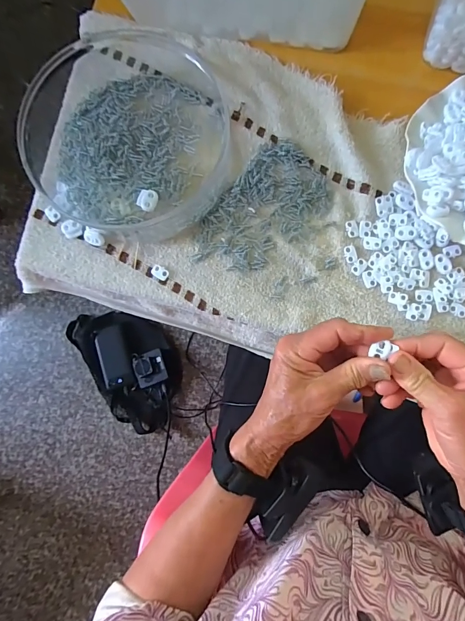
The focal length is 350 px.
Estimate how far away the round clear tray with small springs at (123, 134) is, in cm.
37.1
